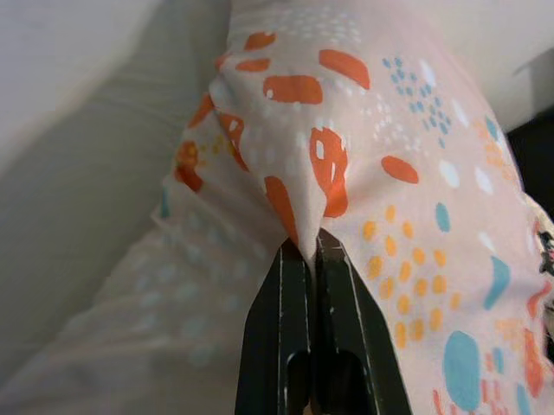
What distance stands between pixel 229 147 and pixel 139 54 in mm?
181

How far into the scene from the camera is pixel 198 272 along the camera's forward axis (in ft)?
0.45

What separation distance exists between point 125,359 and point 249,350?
7.4 cm

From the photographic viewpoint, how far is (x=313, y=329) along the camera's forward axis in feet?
0.26

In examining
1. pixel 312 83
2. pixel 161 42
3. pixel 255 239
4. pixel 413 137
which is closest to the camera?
pixel 255 239

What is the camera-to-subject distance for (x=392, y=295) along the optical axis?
0.423ft

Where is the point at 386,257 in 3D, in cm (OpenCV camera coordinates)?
(4.0, 1.9, 13.2)

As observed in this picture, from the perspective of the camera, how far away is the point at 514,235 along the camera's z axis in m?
0.21

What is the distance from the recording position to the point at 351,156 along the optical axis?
14.0cm

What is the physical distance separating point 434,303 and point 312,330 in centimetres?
8.5

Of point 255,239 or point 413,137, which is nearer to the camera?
point 255,239

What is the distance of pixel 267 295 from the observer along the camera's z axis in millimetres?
77

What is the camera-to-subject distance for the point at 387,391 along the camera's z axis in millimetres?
60

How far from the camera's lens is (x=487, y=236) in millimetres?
189

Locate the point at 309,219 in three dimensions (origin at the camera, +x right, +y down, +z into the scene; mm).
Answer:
(8, 3, 95)

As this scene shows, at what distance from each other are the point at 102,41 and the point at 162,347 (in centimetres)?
23.9

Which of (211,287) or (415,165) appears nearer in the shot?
(211,287)

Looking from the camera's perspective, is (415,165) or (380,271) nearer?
(380,271)

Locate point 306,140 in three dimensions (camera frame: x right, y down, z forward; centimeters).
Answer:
(0.9, -2.2, 11.7)

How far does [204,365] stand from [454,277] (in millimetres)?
113

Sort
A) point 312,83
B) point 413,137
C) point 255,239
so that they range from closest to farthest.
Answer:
point 255,239 → point 312,83 → point 413,137

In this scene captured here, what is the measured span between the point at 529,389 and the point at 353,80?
0.17 m

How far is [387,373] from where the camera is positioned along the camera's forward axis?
0.207ft
